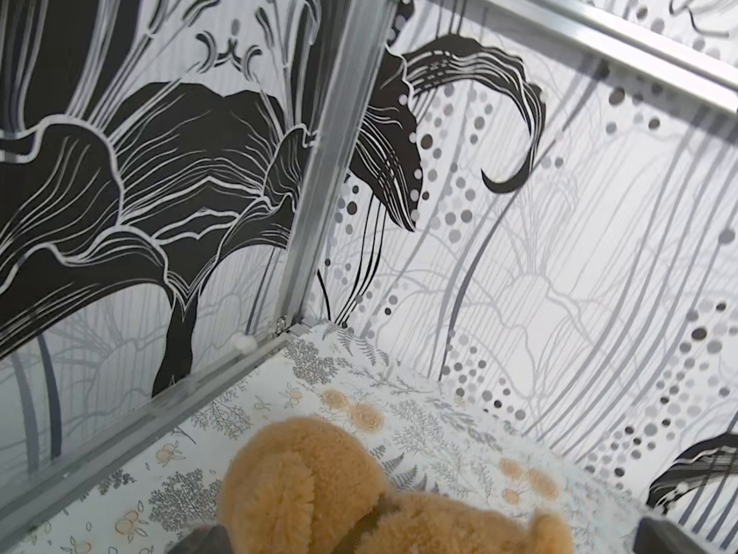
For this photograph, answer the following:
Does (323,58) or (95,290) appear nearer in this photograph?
(95,290)

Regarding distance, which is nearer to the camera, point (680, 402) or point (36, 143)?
point (36, 143)

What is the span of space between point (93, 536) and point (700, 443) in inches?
23.63

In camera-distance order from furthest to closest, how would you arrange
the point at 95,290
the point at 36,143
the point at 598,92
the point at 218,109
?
the point at 598,92
the point at 218,109
the point at 95,290
the point at 36,143

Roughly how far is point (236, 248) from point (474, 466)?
34.3cm

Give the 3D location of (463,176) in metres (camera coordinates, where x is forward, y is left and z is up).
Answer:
(0.507, -0.113, 0.110)

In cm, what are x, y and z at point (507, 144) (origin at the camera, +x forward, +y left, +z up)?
(47.6, -15.7, 13.8)

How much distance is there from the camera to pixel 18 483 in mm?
350

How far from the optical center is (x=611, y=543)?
0.433 meters

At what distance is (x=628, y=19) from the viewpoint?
399mm

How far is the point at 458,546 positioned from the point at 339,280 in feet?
1.374

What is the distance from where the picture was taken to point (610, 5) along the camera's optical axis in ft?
1.322

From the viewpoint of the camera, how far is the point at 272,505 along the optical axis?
0.798ft

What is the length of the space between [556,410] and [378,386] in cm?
23.1

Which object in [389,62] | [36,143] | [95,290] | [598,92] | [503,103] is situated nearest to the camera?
[36,143]

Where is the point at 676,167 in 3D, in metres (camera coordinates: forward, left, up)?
(0.414, -0.315, 0.105)

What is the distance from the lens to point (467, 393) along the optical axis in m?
0.572

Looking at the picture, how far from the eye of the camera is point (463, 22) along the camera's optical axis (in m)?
0.464

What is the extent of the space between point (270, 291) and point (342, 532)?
377 millimetres

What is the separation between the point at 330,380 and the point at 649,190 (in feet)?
1.320

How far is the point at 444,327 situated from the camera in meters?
0.566

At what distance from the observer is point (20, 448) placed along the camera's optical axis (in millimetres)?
362
